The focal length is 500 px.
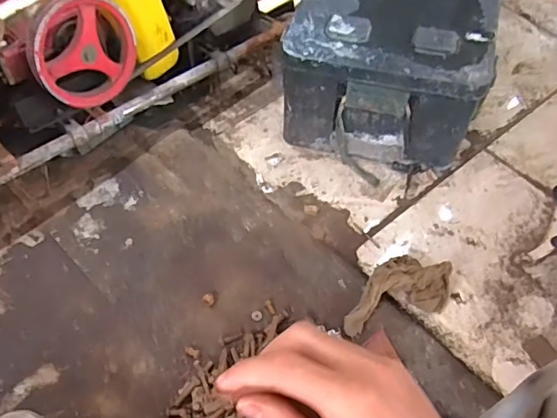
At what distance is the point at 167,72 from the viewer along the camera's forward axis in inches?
44.81

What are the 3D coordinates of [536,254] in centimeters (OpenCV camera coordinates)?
(48.4, 9.1, 95.5)

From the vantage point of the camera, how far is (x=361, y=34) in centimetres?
97.2

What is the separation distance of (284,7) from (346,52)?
0.508 metres

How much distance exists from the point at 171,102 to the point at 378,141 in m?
0.469

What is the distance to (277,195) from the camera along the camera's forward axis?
1049mm

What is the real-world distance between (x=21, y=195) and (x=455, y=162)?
35.19 inches

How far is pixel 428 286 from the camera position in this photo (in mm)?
880

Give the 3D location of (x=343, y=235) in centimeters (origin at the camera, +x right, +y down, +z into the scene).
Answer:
(12.7, 5.7, 99.0)

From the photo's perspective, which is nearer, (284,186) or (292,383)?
(292,383)

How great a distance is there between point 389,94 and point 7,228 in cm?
77.6

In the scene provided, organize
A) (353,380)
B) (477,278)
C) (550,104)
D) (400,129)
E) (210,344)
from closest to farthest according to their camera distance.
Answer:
(353,380) < (210,344) < (477,278) < (400,129) < (550,104)

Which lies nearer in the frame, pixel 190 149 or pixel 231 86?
pixel 190 149

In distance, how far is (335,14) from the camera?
3.279ft

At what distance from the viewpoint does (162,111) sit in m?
1.183

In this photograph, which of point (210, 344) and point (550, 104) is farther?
point (550, 104)

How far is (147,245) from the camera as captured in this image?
959 mm

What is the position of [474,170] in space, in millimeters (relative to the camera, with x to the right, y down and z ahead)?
(403, -71, 1077)

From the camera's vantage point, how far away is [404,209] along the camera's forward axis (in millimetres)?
1020

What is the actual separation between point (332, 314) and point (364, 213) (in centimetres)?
24.1

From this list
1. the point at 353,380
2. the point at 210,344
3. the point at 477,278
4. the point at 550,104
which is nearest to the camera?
the point at 353,380

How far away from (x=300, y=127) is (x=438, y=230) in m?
0.349

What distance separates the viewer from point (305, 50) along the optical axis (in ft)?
3.120
